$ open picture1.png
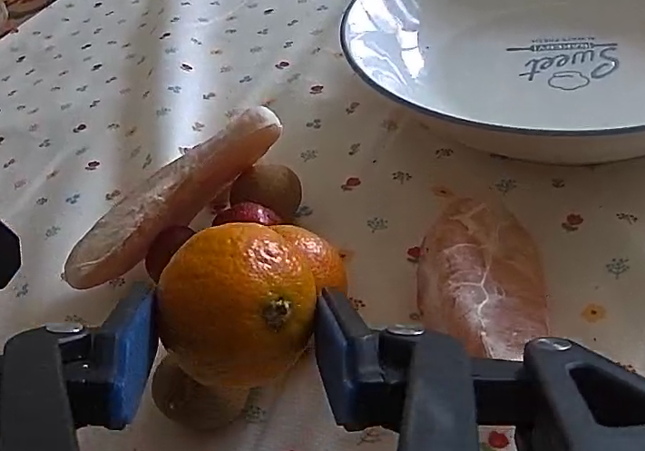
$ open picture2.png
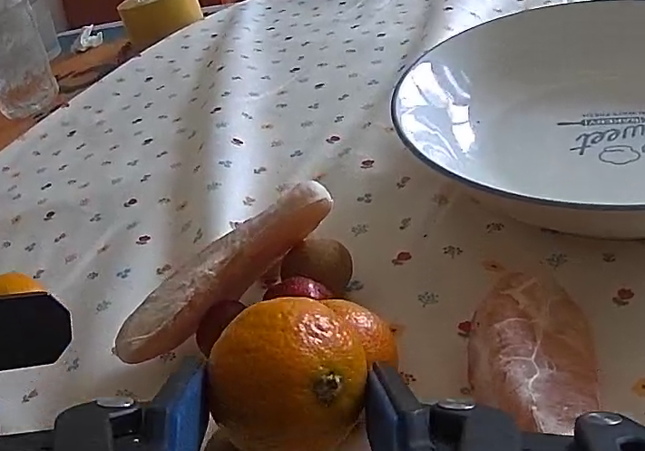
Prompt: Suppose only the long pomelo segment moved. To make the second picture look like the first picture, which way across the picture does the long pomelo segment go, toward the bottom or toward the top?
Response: Toward the top

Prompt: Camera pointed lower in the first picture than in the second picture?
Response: Yes

